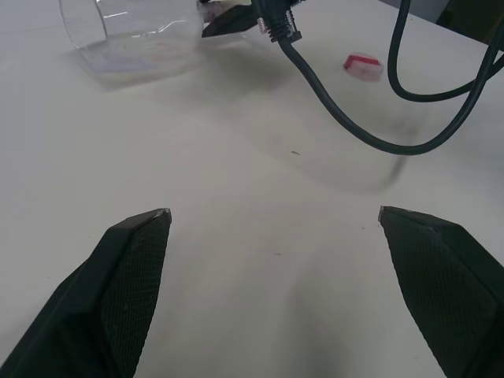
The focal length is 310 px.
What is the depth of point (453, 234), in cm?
7.4
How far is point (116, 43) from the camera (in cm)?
25.6
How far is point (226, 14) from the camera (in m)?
0.26
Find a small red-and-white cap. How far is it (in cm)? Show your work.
Location: (362, 65)
Edges: (347, 59), (381, 75)
Apparent size = sqrt((381 - 347)^2 + (75 - 59)^2) = 38 px
Real size: about 3.9 cm
Depth = focal length * real size / apparent size = 310 * 3.9 / 38 = 31.8 cm
